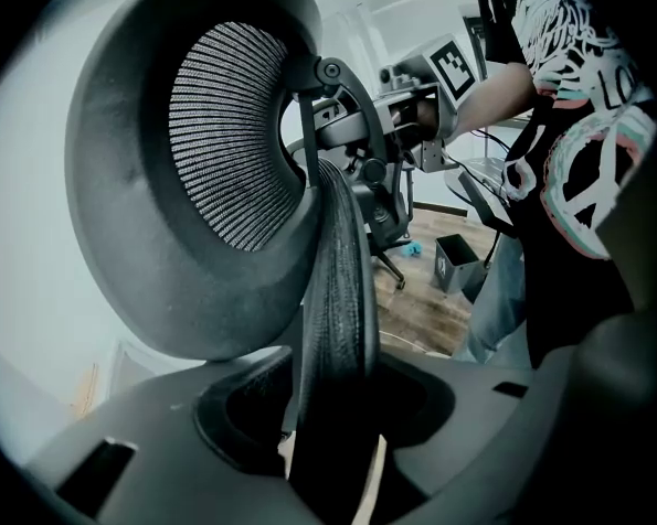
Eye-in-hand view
depth to the spot at pixel 432,192: 1498 millimeters
the spot at pixel 424,244 z-depth: 1292 millimeters
est. distance the spot at pixel 459,286 to the spot at pixel 432,192: 1094 millimeters
straight-line distance the spot at pixel 468,292 to the spot at pixel 456,271: 245 millimeters
Euclidean distance the spot at pixel 424,244 to the spot at pixel 393,279: 456 millimeters
nearest to cam (the spot at pixel 393,279|the spot at pixel 456,271): the spot at pixel 456,271
depth reading for the spot at pixel 459,286: 887 millimeters
less depth (the spot at pixel 468,292 vs the spot at pixel 445,343): the spot at pixel 445,343
